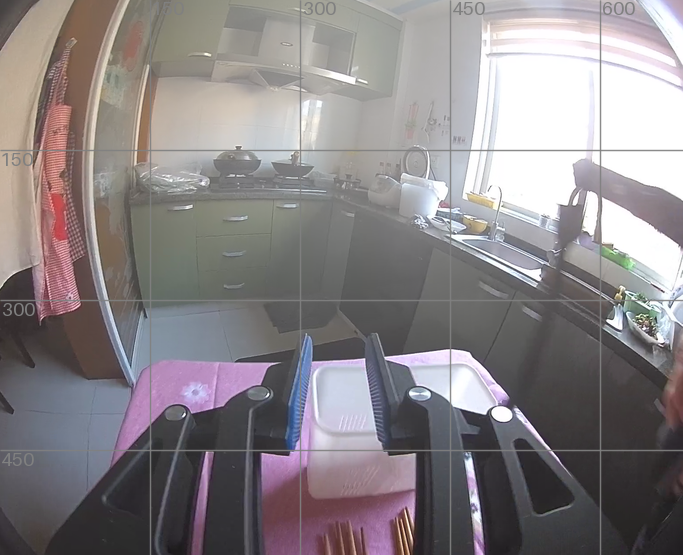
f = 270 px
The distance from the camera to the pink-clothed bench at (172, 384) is 0.3 m.
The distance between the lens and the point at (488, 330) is 0.9 m.
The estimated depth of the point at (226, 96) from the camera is 1.5 m.
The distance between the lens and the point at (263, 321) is 1.7 m.
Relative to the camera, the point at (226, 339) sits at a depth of 1.5 m.
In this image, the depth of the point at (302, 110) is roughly 1.9 m.
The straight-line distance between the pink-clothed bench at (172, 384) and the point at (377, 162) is 2.1 m.
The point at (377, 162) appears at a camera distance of 2.0 m.
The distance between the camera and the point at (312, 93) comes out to 1.8 m.
